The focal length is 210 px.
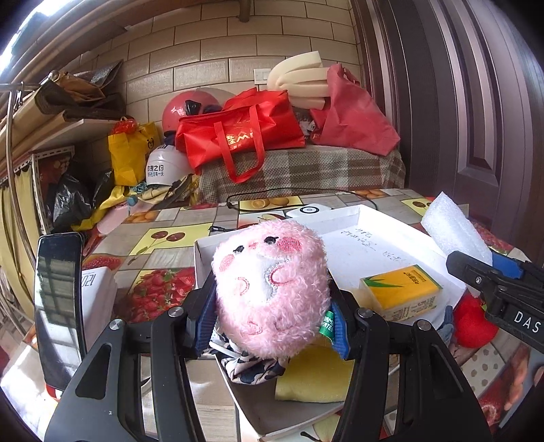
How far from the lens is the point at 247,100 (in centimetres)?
60.2

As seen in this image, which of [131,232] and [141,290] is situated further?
[131,232]

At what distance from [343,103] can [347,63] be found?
52.1cm

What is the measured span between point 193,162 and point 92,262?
430 mm

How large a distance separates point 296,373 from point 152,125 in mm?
995

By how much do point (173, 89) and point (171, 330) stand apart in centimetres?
106.8

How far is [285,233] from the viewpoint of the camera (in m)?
0.105

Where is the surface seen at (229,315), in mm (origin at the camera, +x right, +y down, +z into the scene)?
(-18, 42, 87)

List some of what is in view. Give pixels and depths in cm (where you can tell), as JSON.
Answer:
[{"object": "foam block", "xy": [452, 231]}, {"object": "fluffy pink plush toy", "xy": [270, 289], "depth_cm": 8.6}, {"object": "phone", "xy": [60, 306]}, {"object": "yellow sponge", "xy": [316, 381], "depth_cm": 10.6}, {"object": "shallow white box", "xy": [381, 238], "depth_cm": 32.1}, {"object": "yellow tissue pack", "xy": [401, 292], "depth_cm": 14.5}]

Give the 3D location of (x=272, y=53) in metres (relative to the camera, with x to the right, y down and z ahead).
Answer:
(0.016, -0.812, 0.764)

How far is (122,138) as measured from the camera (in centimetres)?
58.3

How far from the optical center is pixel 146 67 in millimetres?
699

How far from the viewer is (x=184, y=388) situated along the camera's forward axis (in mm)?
42

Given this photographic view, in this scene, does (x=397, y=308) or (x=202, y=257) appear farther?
(x=202, y=257)

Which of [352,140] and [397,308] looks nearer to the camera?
[397,308]

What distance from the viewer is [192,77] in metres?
0.769

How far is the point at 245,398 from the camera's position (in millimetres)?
115

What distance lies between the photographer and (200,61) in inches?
29.08
